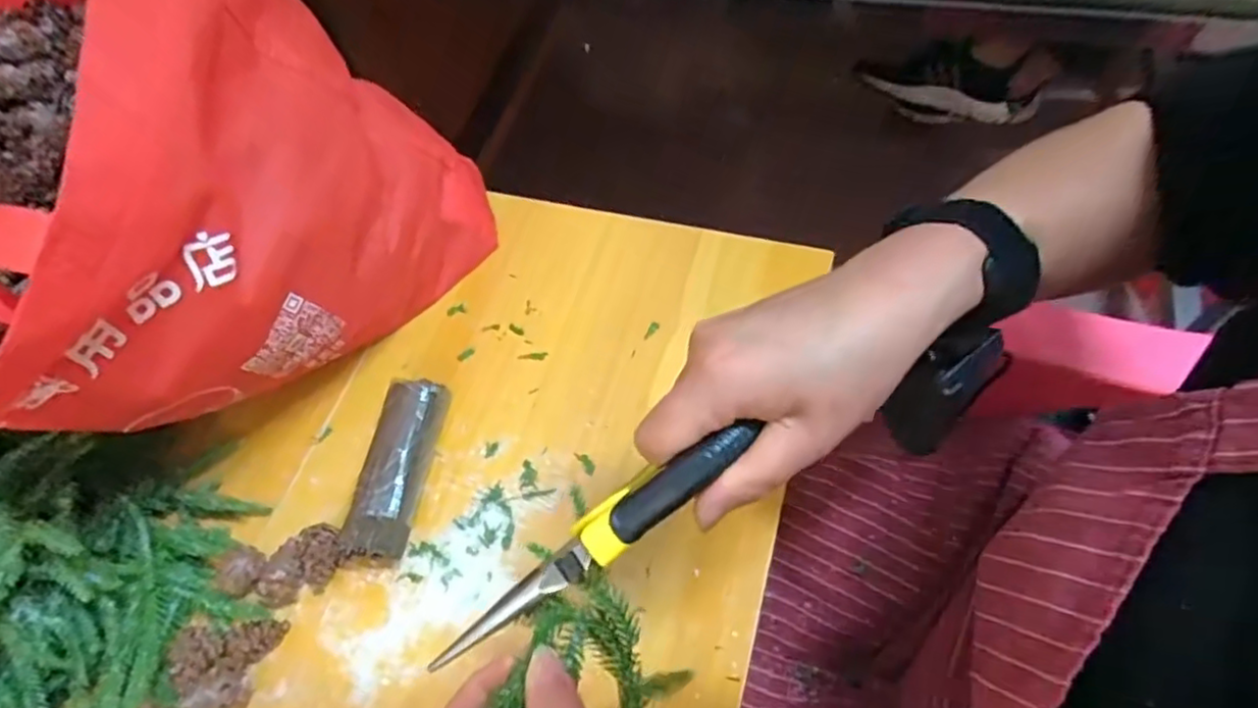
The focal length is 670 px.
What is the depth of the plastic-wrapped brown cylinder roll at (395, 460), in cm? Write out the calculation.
Endpoints: (421, 379), (367, 558)
True span ≈ 11.3 cm
Span in pixels = √((421 − 367)² + (558 − 379)²) = 187 px
Depth = focal length × true span ÷ span in pixels = 670 × 11.3 ÷ 187 = 40.5 cm
